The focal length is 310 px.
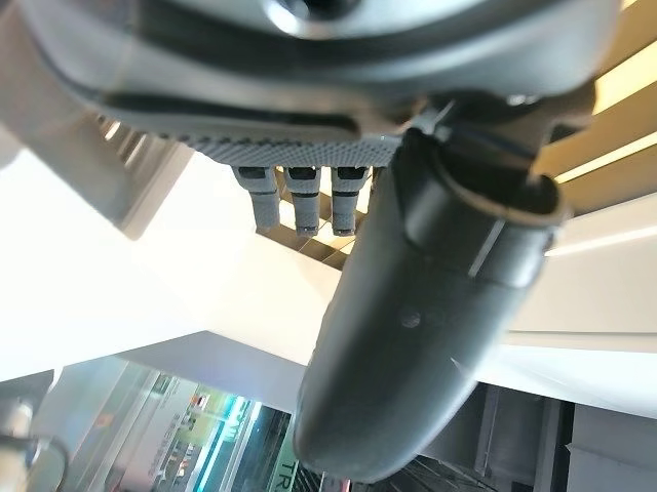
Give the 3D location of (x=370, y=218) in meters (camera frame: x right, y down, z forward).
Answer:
(0.006, -0.009, 0.065)

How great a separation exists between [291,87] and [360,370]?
2.37 inches

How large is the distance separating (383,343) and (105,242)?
177 millimetres

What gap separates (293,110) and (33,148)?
0.402 ft

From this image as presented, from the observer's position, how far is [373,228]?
0.208 ft

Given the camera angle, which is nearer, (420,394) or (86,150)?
(420,394)

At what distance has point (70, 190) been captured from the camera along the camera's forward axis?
135 millimetres

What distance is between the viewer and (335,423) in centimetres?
8.1

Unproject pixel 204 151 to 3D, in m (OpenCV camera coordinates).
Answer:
(-0.037, -0.029, 0.083)

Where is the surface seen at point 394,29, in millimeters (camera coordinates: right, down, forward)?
(8, -34, 45)

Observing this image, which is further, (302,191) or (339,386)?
(302,191)

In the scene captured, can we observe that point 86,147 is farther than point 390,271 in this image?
Yes

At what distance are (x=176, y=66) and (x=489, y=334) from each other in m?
0.076

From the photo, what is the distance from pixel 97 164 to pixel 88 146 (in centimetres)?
1.2

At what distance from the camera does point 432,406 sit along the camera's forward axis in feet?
0.237

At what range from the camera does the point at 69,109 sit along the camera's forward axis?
13.3 centimetres

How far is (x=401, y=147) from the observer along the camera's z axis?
6.1 cm

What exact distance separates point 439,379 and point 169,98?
79 millimetres

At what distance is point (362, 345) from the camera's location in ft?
0.224

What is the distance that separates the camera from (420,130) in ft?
0.194

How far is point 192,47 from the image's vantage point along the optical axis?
0.168ft
